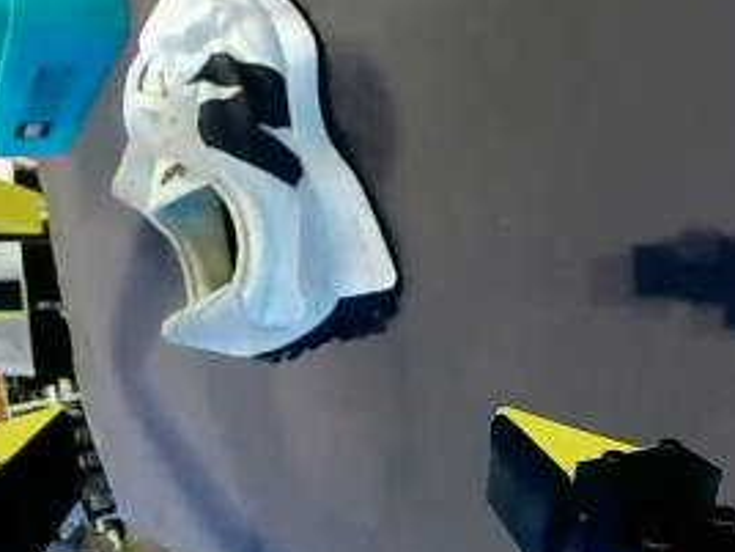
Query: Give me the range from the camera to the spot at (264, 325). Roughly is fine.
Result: Looks like 12 inches.
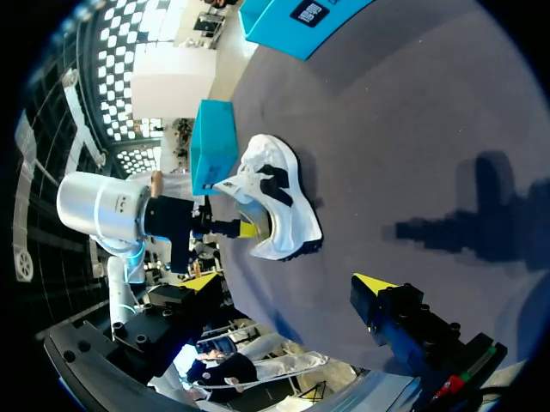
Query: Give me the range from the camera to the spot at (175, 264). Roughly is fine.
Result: Looks like 9 inches.
